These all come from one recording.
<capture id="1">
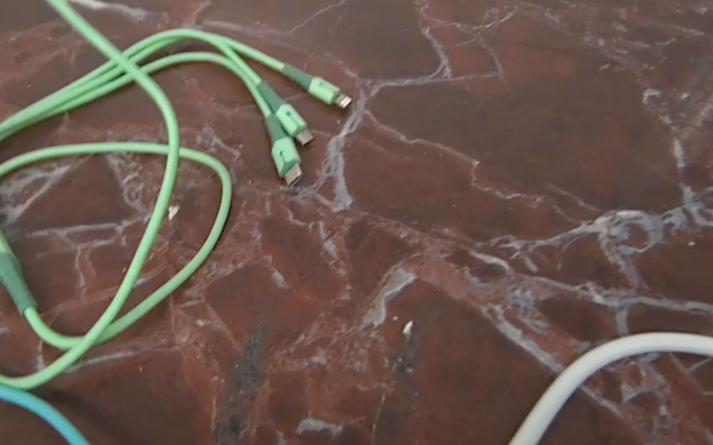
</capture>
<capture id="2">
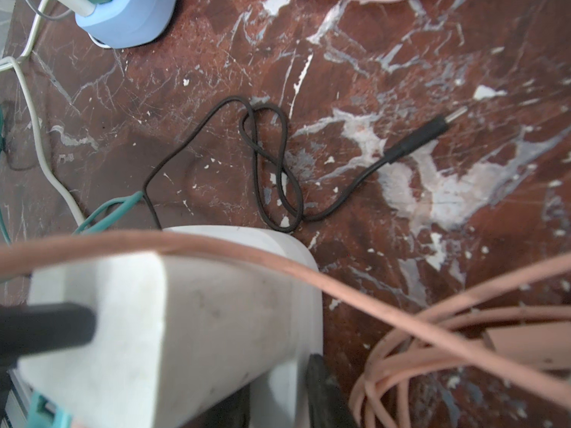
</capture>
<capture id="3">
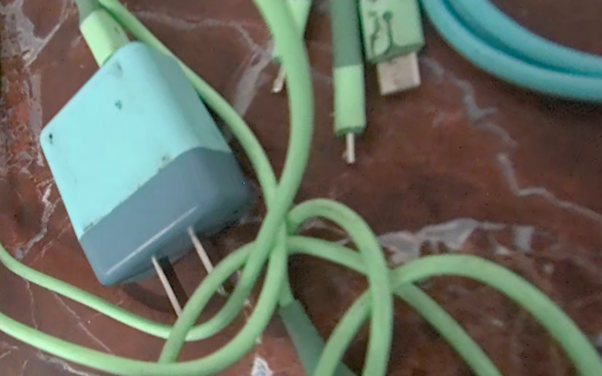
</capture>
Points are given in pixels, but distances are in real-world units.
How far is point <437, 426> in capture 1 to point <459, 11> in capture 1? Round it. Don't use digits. Nine inches.
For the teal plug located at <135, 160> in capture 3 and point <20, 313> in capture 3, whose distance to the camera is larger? Point <20, 313> in capture 3.
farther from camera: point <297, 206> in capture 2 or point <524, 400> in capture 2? Point <297, 206> in capture 2.
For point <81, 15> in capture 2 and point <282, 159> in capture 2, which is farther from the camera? Point <81, 15> in capture 2.
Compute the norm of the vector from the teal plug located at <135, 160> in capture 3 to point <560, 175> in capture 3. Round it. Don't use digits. Three inches.
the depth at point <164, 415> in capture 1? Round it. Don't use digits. Seven inches.
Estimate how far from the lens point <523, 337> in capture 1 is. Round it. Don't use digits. Nine inches.
